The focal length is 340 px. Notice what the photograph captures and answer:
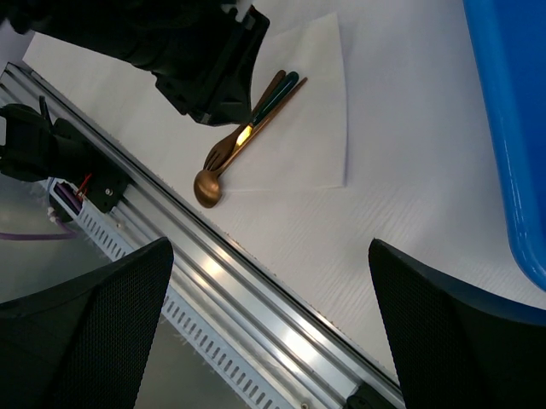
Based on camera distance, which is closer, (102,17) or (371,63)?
(102,17)

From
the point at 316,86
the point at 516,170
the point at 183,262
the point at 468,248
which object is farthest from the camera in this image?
the point at 183,262

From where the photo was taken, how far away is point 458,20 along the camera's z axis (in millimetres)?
345

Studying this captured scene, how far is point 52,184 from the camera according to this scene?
56.5cm

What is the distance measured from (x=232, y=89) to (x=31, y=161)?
0.300 meters

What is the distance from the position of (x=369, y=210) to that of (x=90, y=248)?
424 millimetres

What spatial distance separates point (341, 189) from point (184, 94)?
7.72 inches

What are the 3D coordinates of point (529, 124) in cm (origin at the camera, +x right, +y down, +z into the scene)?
(23.4, -7.3, 30.3)

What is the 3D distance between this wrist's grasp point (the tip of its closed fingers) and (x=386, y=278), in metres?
0.052

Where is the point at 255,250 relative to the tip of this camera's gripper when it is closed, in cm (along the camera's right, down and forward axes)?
(-2.0, 3.9, 26.1)

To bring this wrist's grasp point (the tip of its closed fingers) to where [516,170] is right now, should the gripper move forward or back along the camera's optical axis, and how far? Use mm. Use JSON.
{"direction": "forward", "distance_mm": 66}

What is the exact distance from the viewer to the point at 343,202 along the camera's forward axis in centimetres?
37.5

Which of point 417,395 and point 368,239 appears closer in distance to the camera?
point 417,395

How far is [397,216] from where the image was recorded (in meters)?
0.351

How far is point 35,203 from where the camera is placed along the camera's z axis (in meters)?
0.577

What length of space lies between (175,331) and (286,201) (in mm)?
231

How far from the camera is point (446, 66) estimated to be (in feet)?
1.136

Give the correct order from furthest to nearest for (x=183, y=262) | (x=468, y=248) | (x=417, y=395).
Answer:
(x=183, y=262) > (x=468, y=248) > (x=417, y=395)

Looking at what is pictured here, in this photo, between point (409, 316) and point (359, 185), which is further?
point (359, 185)

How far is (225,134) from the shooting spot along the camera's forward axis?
44.2 cm

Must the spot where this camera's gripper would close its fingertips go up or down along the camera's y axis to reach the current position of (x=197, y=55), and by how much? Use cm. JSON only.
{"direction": "up", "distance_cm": 12.7}

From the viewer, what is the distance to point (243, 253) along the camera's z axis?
41.8cm

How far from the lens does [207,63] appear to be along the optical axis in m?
0.255

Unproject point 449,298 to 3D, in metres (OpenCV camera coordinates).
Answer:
(0.044, 0.024, 0.083)

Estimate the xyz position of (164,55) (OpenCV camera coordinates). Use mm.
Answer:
(-75, -101, 226)

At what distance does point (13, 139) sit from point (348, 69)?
0.409 meters

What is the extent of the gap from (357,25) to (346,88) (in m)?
0.075
